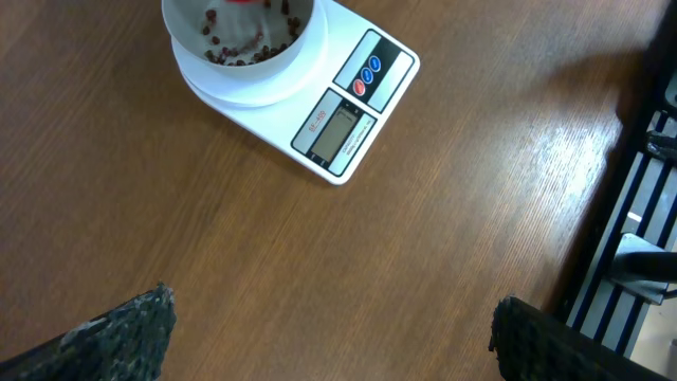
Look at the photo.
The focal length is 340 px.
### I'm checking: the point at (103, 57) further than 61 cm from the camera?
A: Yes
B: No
B

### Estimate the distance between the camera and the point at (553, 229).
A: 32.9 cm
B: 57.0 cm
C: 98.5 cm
A

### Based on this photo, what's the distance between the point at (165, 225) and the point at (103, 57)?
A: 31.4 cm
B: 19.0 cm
B

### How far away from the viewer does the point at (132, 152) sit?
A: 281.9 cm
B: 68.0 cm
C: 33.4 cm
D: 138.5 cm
C

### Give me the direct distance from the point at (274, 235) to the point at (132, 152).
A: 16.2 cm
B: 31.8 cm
A

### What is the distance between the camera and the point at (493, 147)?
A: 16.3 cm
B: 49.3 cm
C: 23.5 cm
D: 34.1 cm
D

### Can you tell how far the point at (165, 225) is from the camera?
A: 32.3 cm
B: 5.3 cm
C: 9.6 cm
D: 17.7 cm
A

